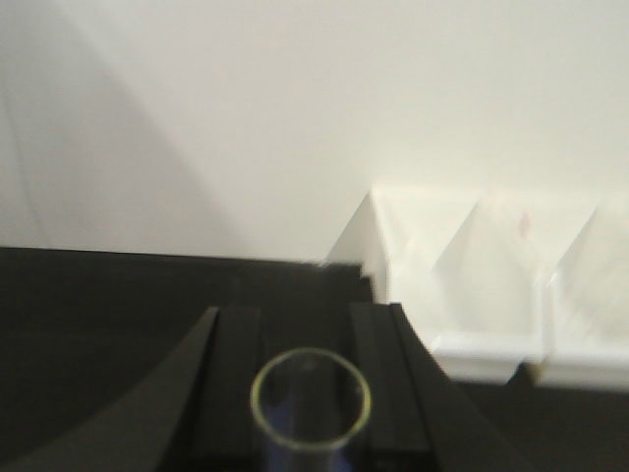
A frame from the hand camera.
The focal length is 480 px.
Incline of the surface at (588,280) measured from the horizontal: 81°
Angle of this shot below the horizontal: 29°
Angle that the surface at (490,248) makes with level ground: 82°
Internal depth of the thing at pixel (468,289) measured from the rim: 11.4 cm
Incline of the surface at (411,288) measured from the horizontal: 9°
